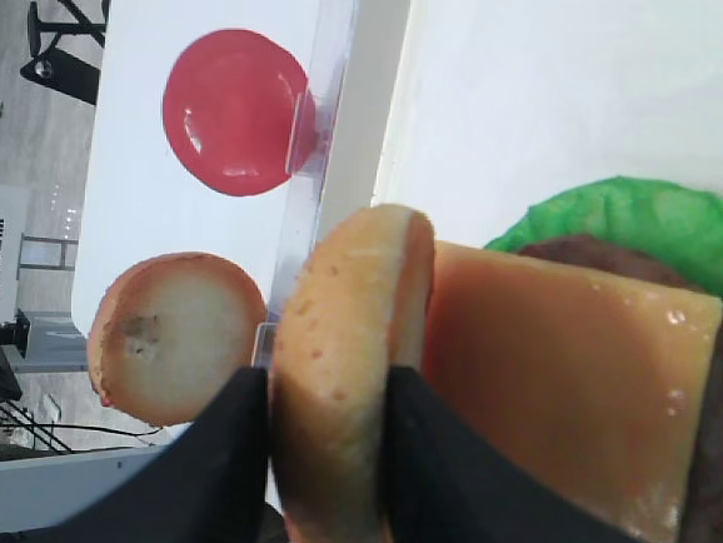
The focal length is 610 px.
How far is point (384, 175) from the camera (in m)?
0.283
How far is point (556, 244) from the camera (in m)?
0.167
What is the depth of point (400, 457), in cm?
9.9
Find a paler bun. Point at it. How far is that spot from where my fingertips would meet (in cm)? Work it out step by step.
Where the fingertips would meet: pixel (324, 406), depth: about 12.2 cm
Paler bun: pixel (179, 318), depth: about 31.2 cm
Ahead = object depth - fingertip depth = 31.2 - 12.2 = 19.0 cm
Right of the fingertips: about -7.5 cm
Down from the fingertips: about -0.6 cm
Total distance = sqrt(ahead^2 + right^2 + down^2) = sqrt(19.0^2 + (-7.5)^2 + (-0.6)^2) = 20.4 cm
